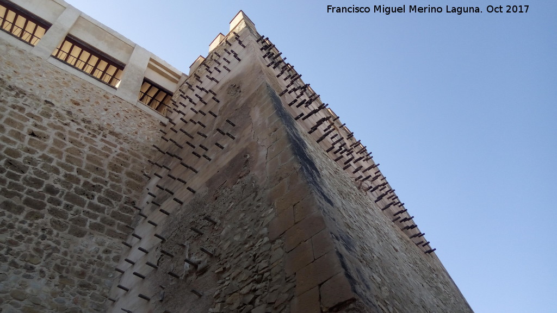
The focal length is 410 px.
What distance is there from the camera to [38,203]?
5.71 meters

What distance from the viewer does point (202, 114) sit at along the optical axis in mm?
7000

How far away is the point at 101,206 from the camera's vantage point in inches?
252

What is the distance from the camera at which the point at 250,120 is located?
207 inches

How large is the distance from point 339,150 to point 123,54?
5700mm

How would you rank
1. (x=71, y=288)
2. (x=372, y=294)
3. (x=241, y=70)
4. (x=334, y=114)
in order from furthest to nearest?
(x=334, y=114) → (x=241, y=70) → (x=71, y=288) → (x=372, y=294)

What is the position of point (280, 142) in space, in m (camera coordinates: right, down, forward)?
(0.03, -0.15, 4.44)

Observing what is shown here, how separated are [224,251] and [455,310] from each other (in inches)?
167

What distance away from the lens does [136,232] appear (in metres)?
6.29

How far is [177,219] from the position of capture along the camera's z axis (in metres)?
5.35

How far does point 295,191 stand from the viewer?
149 inches

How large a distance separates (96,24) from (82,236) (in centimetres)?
543

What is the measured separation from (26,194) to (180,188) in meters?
2.07

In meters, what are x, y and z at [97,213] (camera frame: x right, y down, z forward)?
(-2.74, 0.86, 6.28)

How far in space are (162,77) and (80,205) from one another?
14.9 feet

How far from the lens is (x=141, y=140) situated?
7891 millimetres

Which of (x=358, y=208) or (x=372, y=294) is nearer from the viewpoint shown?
(x=372, y=294)

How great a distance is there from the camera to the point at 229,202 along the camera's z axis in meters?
4.48

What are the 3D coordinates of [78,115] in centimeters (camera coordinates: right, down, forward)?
(-348, -71, 721)

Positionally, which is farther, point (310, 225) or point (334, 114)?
point (334, 114)

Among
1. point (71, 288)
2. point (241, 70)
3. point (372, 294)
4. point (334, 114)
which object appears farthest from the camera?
point (334, 114)

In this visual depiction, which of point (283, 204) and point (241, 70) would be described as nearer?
point (283, 204)

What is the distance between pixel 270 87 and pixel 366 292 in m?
3.30
